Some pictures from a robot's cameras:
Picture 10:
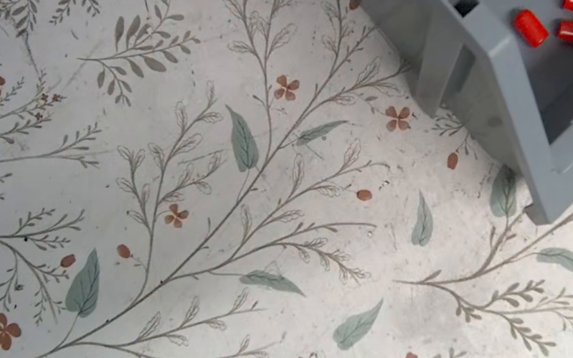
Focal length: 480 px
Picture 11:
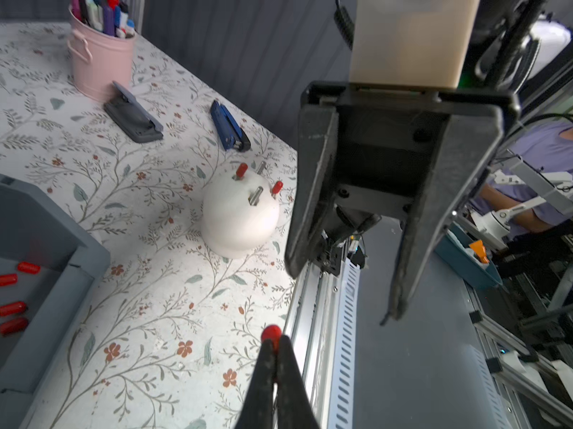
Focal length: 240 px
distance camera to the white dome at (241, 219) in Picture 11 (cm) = 32.5
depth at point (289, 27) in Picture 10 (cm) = 27.0
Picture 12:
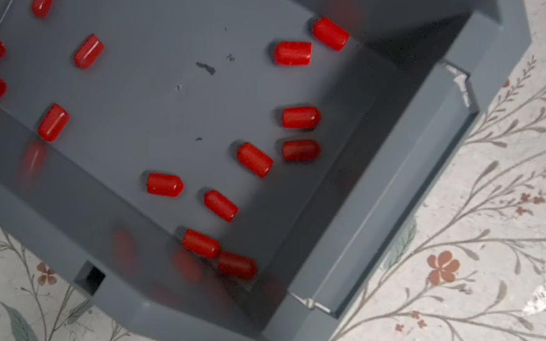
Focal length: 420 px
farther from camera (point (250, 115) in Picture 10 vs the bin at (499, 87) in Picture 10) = point (250, 115) in Picture 10
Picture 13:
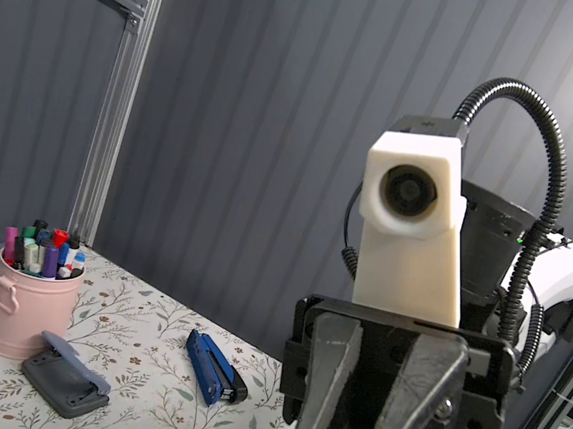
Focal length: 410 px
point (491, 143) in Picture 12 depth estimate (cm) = 22.8
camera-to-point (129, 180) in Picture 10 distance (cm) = 28.2
